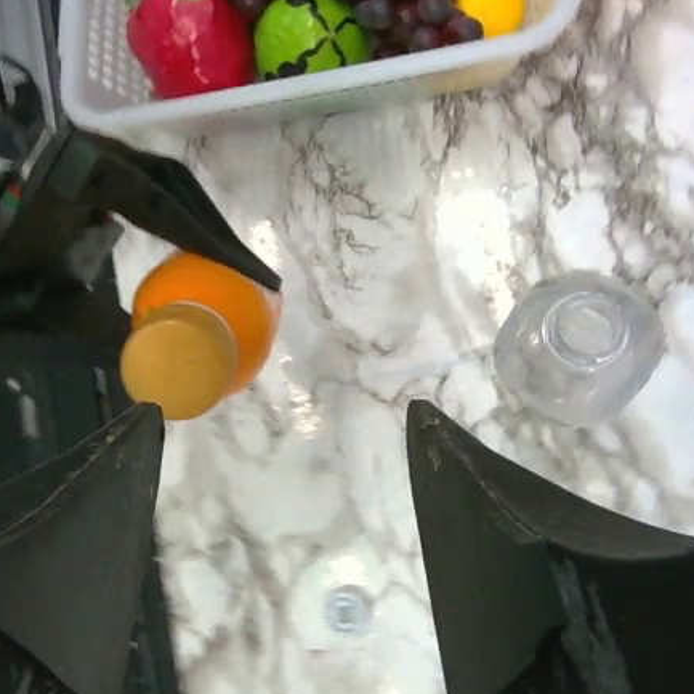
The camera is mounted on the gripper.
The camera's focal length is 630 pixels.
(1) Stretching a string straight from the camera to each, which of the red fruit seen at (188, 40) or the orange bottle seen at (199, 345) needs less string?
Solution: the orange bottle
(2) Which side edge of the image, left or right, would the orange bottle seen at (199, 345) reach first if pushed sideways along the shortest route out?
Solution: left
(3) If a hook dragged the orange bottle seen at (199, 345) horizontally until it reached the nearer side edge of the picture, would it move right or left?
Solution: left
